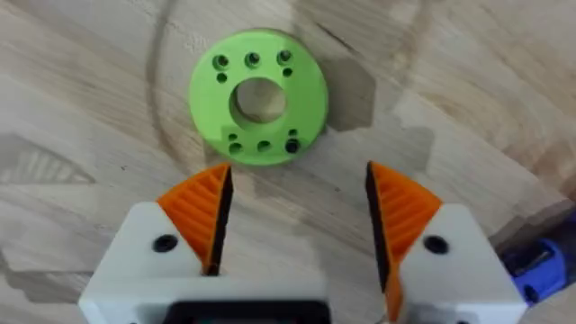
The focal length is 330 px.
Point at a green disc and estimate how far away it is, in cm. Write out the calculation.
Pixel: (258, 53)
Edges: (189, 97), (327, 97)
Size in the image = 327 - 189 = 138 px
Actual size ~ 8.6 cm
Depth = focal length * actual size / size in the image = 330 * 8.6 / 138 = 20.6 cm
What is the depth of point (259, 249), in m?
0.290
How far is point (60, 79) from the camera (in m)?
0.218
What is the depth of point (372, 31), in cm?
20.6
